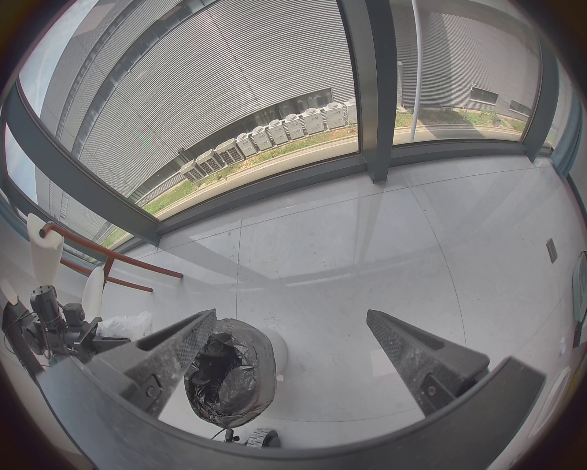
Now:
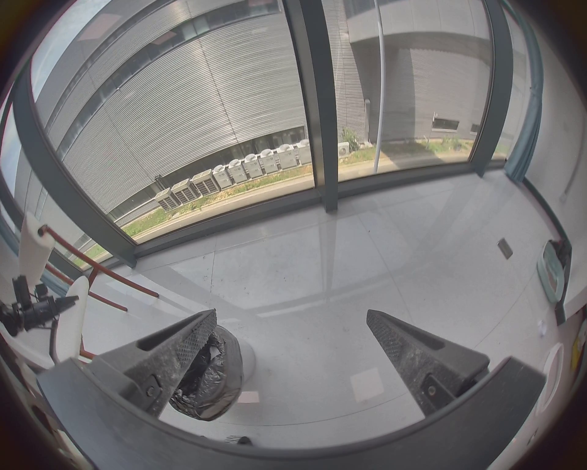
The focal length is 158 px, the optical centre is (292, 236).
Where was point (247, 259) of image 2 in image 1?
[279, 238]
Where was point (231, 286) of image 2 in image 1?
[261, 269]
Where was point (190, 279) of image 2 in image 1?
[214, 259]
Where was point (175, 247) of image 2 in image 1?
[198, 223]
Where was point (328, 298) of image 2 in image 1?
[375, 290]
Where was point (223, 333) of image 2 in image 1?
[254, 339]
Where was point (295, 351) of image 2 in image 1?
[332, 349]
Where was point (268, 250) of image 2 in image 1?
[304, 227]
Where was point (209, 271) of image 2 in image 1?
[236, 250]
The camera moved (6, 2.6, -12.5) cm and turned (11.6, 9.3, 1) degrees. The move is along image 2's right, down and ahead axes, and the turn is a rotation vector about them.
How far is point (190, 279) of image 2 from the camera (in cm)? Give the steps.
Match in image 1: (214, 259)
Lens distortion: too large to triangulate
Depth by eye ≈ 73.9 cm
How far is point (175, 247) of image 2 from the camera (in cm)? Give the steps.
Match in image 1: (198, 223)
Lens distortion: too large to triangulate
Depth by eye ≈ 90.2 cm
